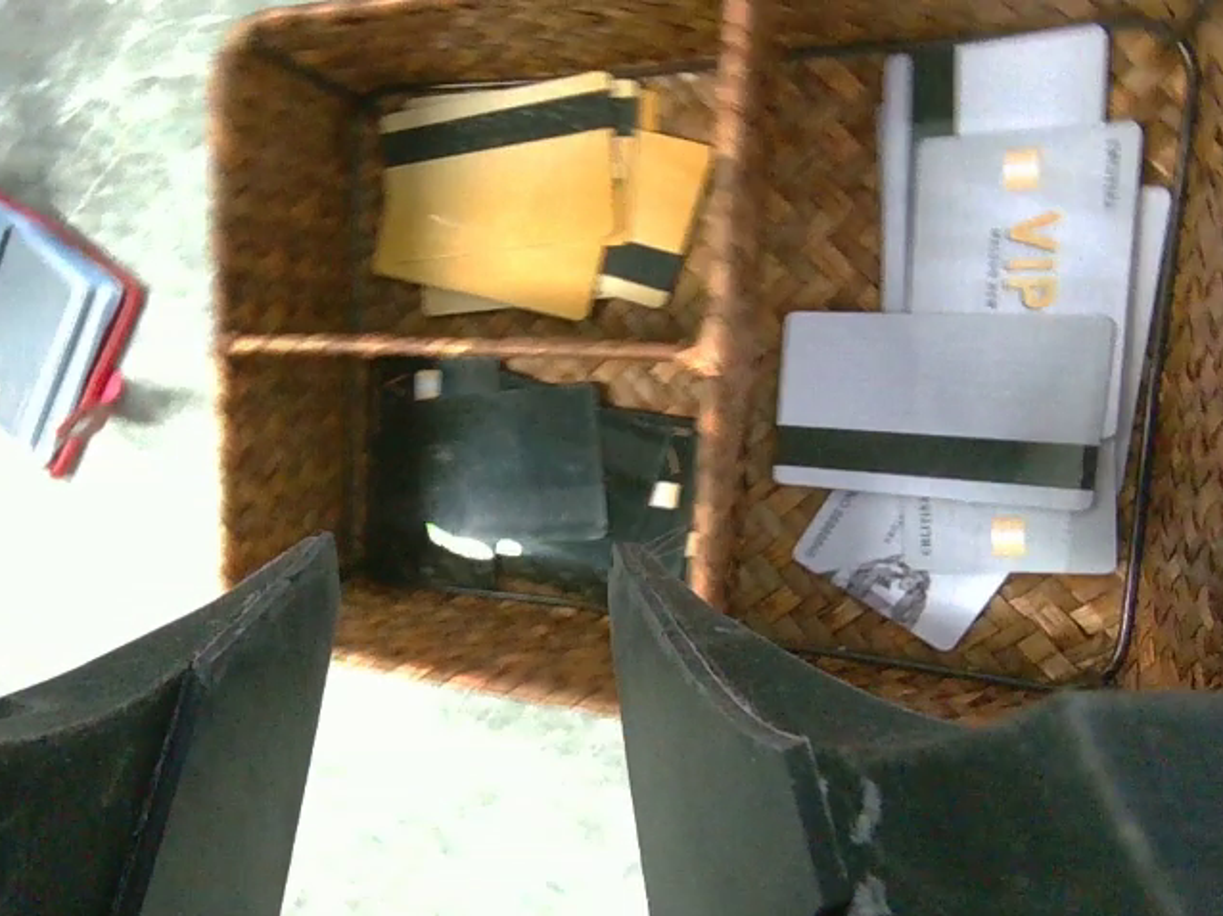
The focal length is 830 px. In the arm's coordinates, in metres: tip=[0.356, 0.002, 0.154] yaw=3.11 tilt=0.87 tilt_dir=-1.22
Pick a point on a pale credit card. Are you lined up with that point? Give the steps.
Pale credit card: at (1030, 192)
Spot straight below the gripper: (658, 479)
Error right in the image ≈ 0.105 m
Error up in the image ≈ 0.086 m
Image right, in the arm's axes = (cos(yaw), sin(yaw)) = (cos(3.11), sin(3.11)) = (-1.000, 0.032)
Image up, in the arm's axes = (-sin(yaw), cos(yaw)) = (-0.032, -1.000)
Move = error right × image right + error up × image up = 0.105 × (-1.000, 0.032) + 0.086 × (-0.032, -1.000) = (-0.108, -0.083) m
Goal = tip + move = (0.356, 0.002) + (-0.108, -0.083) = (0.248, -0.081) m
Distance to move = √((-0.108)² + (-0.083)²) = 0.136 m
Lined up (within 0.02 m)? 0.136 ≥ 0.02, so no
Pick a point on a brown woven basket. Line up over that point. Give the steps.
Brown woven basket: at (731, 77)
Spot straight below the gripper: (658, 479)
Error right in the image ≈ 0.034 m
Error up in the image ≈ 0.102 m
Image right, in the arm's axes = (cos(yaw), sin(yaw)) = (cos(3.11), sin(3.11)) = (-1.000, 0.032)
Image up, in the arm's axes = (-sin(yaw), cos(yaw)) = (-0.032, -1.000)
Move = error right × image right + error up × image up = 0.034 × (-1.000, 0.032) + 0.102 × (-0.032, -1.000) = (-0.037, -0.101) m
Goal = tip + move = (0.356, 0.002) + (-0.037, -0.101) = (0.319, -0.099) m
Distance to move = √((-0.037)² + (-0.101)²) = 0.108 m
Already lined up (within 0.02 m)? 0.108 ≥ 0.02, so no
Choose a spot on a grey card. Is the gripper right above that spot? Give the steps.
Grey card: at (940, 403)
Spot straight below the gripper: (658, 479)
Error right in the image ≈ 0.084 m
Error up in the image ≈ 0.027 m
Image right, in the arm's axes = (cos(yaw), sin(yaw)) = (cos(3.11), sin(3.11)) = (-1.000, 0.032)
Image up, in the arm's axes = (-sin(yaw), cos(yaw)) = (-0.032, -1.000)
Move = error right × image right + error up × image up = 0.084 × (-1.000, 0.032) + 0.027 × (-0.032, -1.000) = (-0.085, -0.024) m
Goal = tip + move = (0.356, 0.002) + (-0.085, -0.024) = (0.271, -0.022) m
Distance to move = √((-0.085)² + (-0.024)²) = 0.088 m
Lined up (within 0.02 m)? 0.088 ≥ 0.02, so no
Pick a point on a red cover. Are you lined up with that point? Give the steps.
Red cover: at (104, 388)
Spot straight below the gripper: (658, 479)
Error right in the image ≈ -0.256 m
Error up in the image ≈ 0.031 m
Image right, in the arm's axes = (cos(yaw), sin(yaw)) = (cos(3.11), sin(3.11)) = (-1.000, 0.032)
Image up, in the arm's axes = (-sin(yaw), cos(yaw)) = (-0.032, -1.000)
Move = error right × image right + error up × image up = -0.256 × (-1.000, 0.032) + 0.031 × (-0.032, -1.000) = (0.255, -0.039) m
Goal = tip + move = (0.356, 0.002) + (0.255, -0.039) = (0.611, -0.037) m
Distance to move = √(0.255² + (-0.039)²) = 0.258 m
Lined up (within 0.02 m)? 0.258 ≥ 0.02, so no
